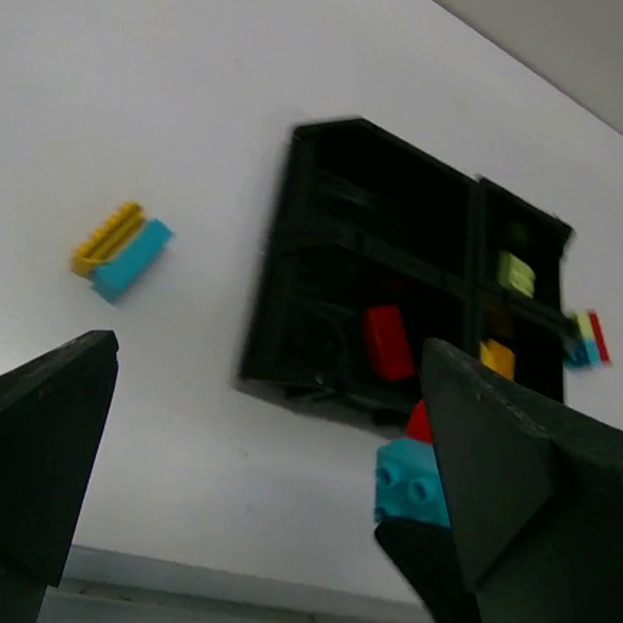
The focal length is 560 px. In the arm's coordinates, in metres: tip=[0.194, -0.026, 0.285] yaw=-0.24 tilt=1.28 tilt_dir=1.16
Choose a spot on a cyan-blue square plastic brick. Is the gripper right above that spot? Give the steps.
Cyan-blue square plastic brick: at (410, 493)
Going straight down, the gripper lands at: (75, 431)
Offset right in the image ≈ 0.079 m
Offset up in the image ≈ -0.036 m
Image right, in the arm's axes = (cos(yaw), sin(yaw)) = (cos(-0.24), sin(-0.24)) = (0.971, -0.238)
Image up, in the arm's axes = (-sin(yaw), cos(yaw)) = (0.238, 0.971)
Move = offset right × image right + offset up × image up = 0.079 × (0.971, -0.238) + (-0.036) × (0.238, 0.971) = (0.068, -0.054) m
Goal = tip + move = (0.194, -0.026) + (0.068, -0.054) = (0.262, -0.080) m
Length of the move = √(0.068² + (-0.054)²) = 0.087 m
Lined up (within 0.02 m)? 0.087 ≥ 0.02, so no
